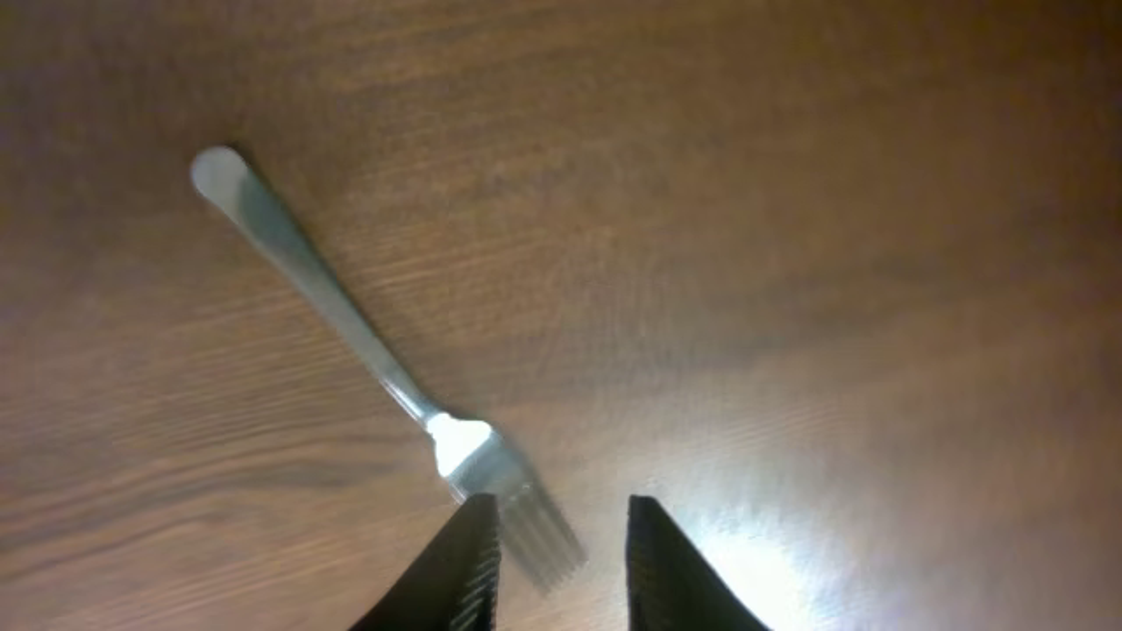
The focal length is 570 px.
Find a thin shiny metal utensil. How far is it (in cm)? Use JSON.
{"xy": [481, 465], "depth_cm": 21.0}
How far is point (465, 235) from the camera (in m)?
0.21
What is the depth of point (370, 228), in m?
0.20
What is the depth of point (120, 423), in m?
0.19
